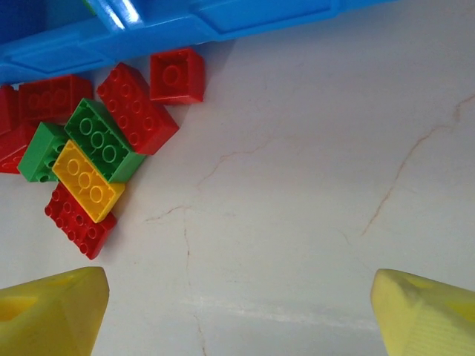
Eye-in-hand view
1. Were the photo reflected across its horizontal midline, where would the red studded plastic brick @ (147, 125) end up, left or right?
Left.
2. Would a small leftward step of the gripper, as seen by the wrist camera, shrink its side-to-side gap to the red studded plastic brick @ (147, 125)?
Yes.
